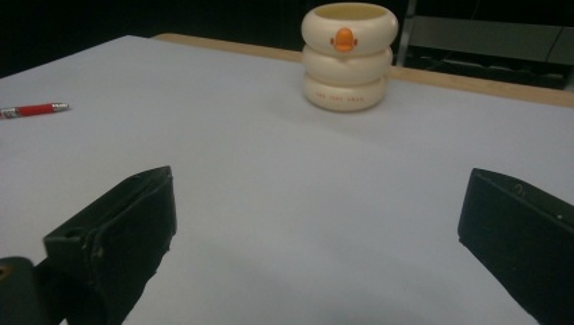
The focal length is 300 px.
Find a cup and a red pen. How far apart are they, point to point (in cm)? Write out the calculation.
Cup: at (349, 30), depth ≈ 28.2 cm
Red pen: at (34, 110), depth ≈ 36.7 cm
Difference in the image plane ≈ 38.3 cm
Depth difference = 36.7 - 28.2 = 8.5 cm
Distance = √(difference in the image plane² + depth difference²) = √(38.3² + 8.5²) = 39.2 cm
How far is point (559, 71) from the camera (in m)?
1.665
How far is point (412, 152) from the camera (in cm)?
28.1
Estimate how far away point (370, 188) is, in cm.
24.7
